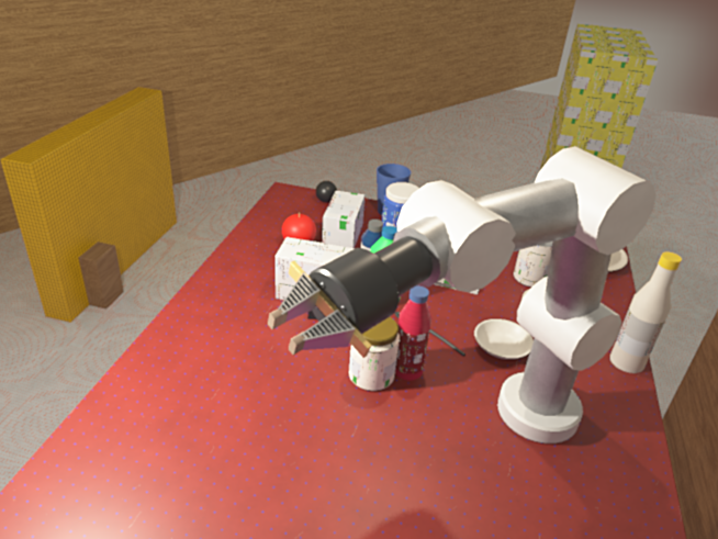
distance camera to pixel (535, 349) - 0.920m.
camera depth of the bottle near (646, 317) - 1.038m.
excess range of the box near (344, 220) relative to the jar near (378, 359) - 0.353m.
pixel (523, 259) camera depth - 1.287m.
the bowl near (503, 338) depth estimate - 1.152m.
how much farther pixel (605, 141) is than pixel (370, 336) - 1.656m.
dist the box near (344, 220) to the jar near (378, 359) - 0.439m.
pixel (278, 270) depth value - 1.175m.
